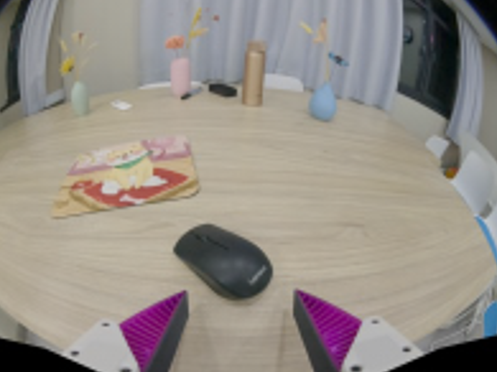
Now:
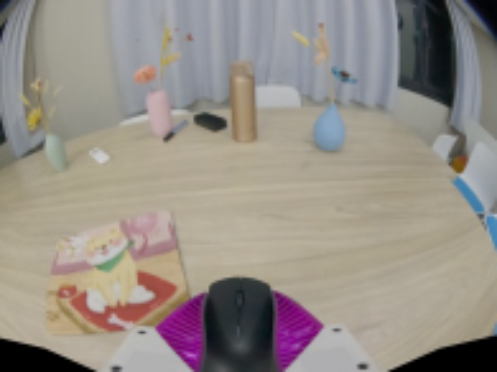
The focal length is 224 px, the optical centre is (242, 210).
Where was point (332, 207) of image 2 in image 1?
[319, 150]
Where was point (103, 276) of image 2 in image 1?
[120, 172]
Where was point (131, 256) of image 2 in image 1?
[149, 159]
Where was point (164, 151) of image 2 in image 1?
[181, 105]
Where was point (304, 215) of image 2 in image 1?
[296, 150]
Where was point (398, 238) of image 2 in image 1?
[376, 178]
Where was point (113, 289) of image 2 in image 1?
[129, 179]
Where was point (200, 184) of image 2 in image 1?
[212, 124]
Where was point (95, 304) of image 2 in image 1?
[109, 189]
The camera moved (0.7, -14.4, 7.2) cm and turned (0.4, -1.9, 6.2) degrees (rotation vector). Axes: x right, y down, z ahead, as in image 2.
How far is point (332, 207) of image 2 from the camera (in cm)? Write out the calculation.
Match in image 1: (319, 150)
Lens distortion: too large to triangulate
Depth ~ 38.8 cm
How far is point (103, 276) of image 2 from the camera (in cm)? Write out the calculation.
Match in image 1: (120, 172)
Lens distortion: too large to triangulate
Depth ~ 28.4 cm
